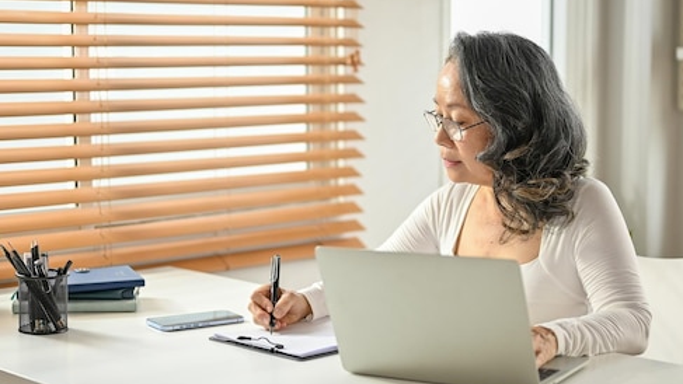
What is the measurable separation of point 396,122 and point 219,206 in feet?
2.25

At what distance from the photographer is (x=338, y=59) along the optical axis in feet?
10.9

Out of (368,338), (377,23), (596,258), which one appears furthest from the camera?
(377,23)

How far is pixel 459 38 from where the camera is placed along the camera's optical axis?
7.63ft

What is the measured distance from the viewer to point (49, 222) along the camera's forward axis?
2.75 meters

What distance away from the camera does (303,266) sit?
11.0 feet

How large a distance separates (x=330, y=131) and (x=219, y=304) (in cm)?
101

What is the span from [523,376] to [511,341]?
62 millimetres

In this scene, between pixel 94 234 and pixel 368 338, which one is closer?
pixel 368 338

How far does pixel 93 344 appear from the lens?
209cm

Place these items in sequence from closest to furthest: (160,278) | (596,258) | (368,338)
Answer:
(368,338)
(596,258)
(160,278)

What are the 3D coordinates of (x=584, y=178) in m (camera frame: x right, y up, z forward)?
(0.45, 0.02, 2.27)

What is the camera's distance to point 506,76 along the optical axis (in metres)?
2.26

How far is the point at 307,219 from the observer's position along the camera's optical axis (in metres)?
3.30

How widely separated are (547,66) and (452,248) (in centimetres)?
40

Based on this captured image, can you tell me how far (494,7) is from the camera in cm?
382

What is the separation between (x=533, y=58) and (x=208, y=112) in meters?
1.12

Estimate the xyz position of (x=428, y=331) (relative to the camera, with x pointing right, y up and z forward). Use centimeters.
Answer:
(13, -20, 175)

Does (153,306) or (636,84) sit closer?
(153,306)

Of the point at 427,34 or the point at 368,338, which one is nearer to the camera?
the point at 368,338

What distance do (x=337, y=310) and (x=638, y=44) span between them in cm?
221

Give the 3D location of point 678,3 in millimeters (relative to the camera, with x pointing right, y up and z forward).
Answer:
(1052, 590, 3826)

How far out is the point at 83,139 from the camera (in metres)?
2.84
